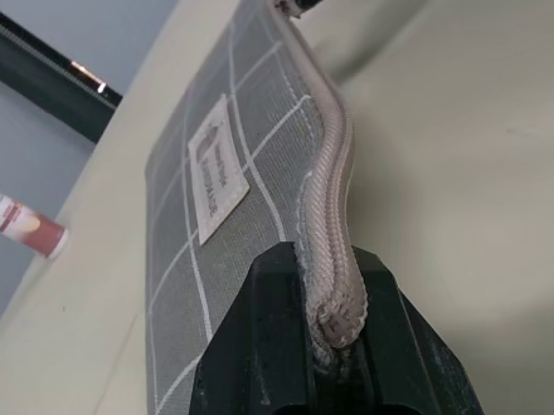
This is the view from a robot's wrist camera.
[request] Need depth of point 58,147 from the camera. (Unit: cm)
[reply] 90.8 centimetres.
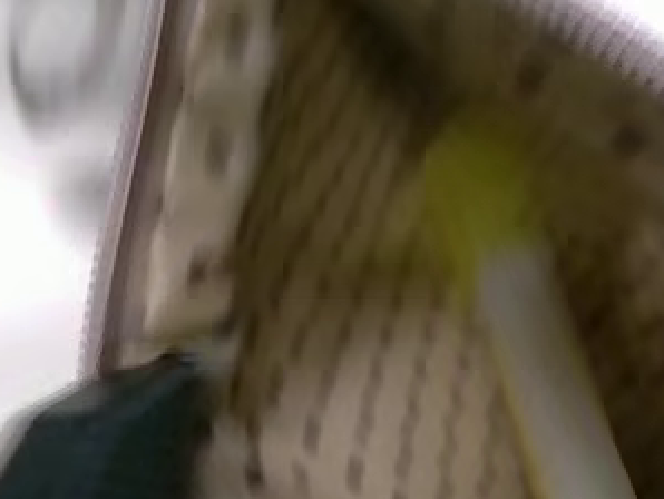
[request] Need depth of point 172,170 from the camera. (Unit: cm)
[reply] 10.1 centimetres.
